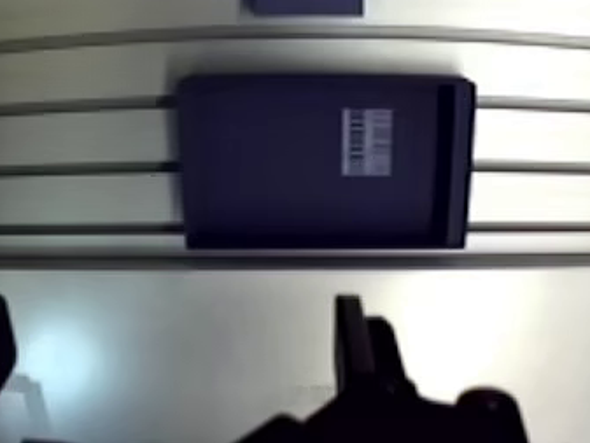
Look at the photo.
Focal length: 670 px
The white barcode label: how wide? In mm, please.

38

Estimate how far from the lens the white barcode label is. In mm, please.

484

